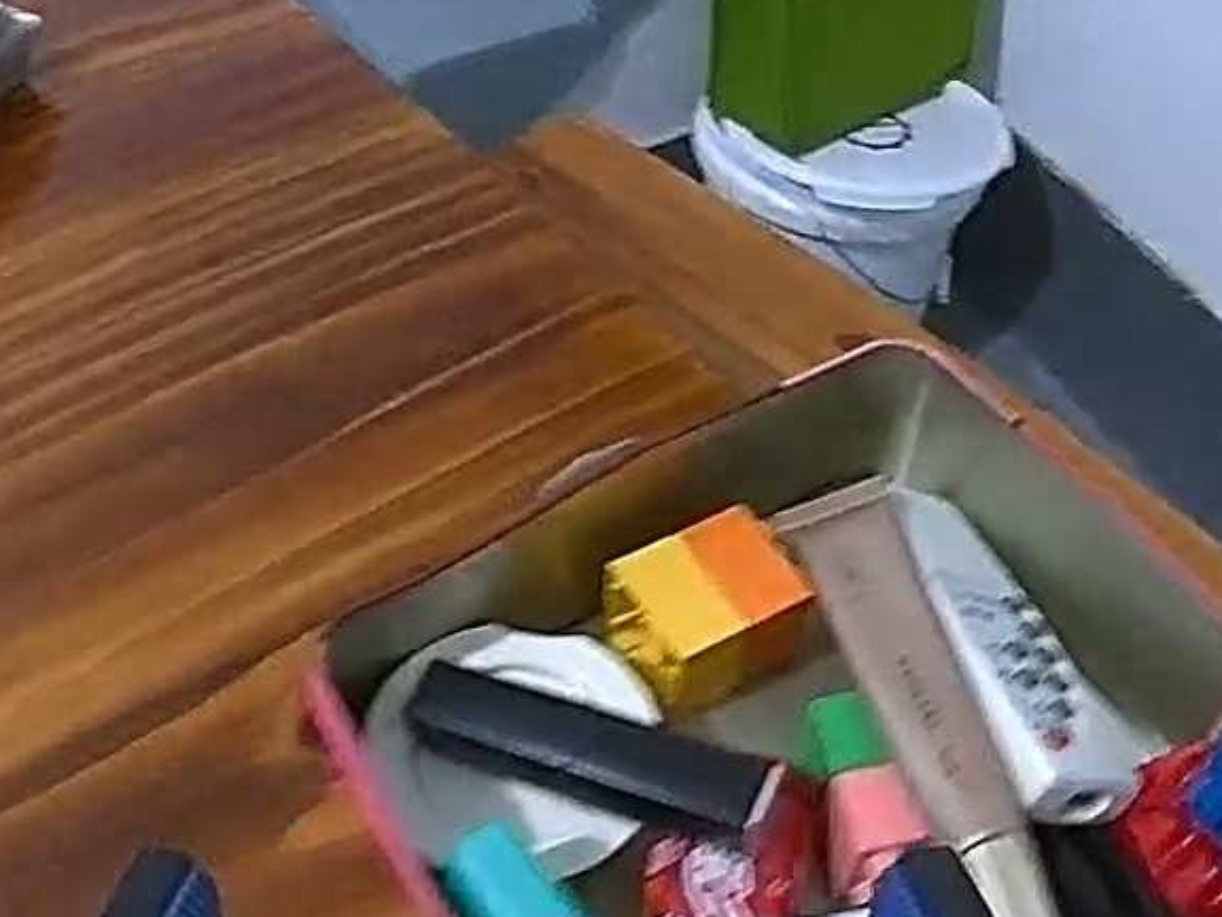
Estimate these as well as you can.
<question>How wide is the orange-and-yellow block at (703, 610) from the gripper's point of view?</question>
<answer>Around 0.046 m, I'd say.</answer>
